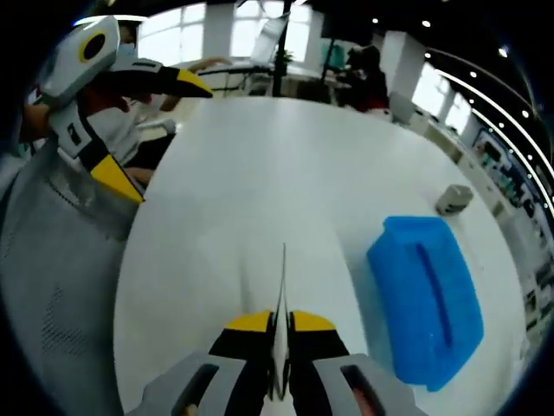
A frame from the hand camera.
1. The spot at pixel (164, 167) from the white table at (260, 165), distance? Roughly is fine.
It comes to 6 inches.
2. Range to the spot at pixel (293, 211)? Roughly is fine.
That's 8 inches.
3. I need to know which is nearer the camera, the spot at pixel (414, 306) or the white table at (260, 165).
The spot at pixel (414, 306), it seems.
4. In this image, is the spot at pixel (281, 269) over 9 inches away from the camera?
no
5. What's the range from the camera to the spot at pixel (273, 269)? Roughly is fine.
It's about 6 inches away.
